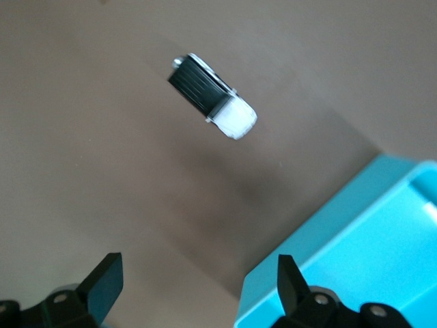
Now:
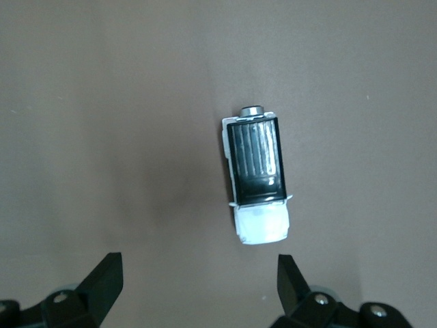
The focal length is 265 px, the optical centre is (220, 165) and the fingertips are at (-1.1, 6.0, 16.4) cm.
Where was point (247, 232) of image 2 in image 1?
[231, 130]
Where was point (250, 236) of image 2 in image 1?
[234, 132]
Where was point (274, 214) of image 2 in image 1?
[237, 108]
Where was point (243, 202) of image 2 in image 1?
[213, 114]
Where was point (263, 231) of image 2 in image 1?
[240, 123]
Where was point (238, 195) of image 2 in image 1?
[207, 113]
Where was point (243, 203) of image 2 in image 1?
[213, 115]
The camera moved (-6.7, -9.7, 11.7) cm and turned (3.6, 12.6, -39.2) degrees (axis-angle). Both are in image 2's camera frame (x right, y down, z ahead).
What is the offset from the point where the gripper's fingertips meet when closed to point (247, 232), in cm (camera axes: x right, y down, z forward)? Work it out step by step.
In image 1: (231, 130)
Lens distortion: small
Without the rotation = (231, 130) rotated by (-3.6, -12.6, 39.2) degrees = (191, 141)
Disparity in y = 141 - 232 = -91 px
Pixels from centre = 141 - 165 = -24 px
Depth = (focal length · move down - pixels from centre · move ahead) / disparity = (265 · (-9.7) - (-24) · 11.7) / (-91) = (-2570.5 - (-280.8)) / (-91) = -2289.7 / (-91) = 25.2 cm
Right of the camera = (x - centre x) · depth / focal length = (247 - 220) · 25.2 / 265 = 2.6 cm
Down from the camera = (y - centre y) · depth / focal length = (232 - 165) · 25.2 / 265 = 6.4 cm
Offset = (right, down, depth) - fingertips = (2.6, 6.4, 25.2) - (-1.1, 6.0, 16.4) = (3.7, 0.4, 8.8) cm
Between the fingers? no
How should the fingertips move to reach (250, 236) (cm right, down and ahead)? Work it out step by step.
In image 1: (234, 132)
Lens distortion: small
Without the rotation = (234, 132) rotated by (-3.6, -12.6, 39.2) degrees = (192, 144)
Disparity in y = 144 - 236 = -92 px
Pixels from centre = 144 - 165 = -21 px
Depth = (focal length · move down - pixels from centre · move ahead) / disparity = (265 · (-9.7) - (-21) · 11.7) / (-92) = (-2570.5 - (-245.7)) / (-92) = -2324.8 / (-92) = 25.3 cm
Right of the camera = (x - centre x) · depth / focal length = (250 - 220) · 25.3 / 265 = 2.9 cm
Down from the camera = (y - centre y) · depth / focal length = (236 - 165) · 25.3 / 265 = 6.8 cm
Offset = (right, down, depth) - fingertips = (2.9, 6.8, 25.3) - (-1.1, 6.0, 16.4) = (4.0, 0.8, 8.9) cm
Between the fingers? no
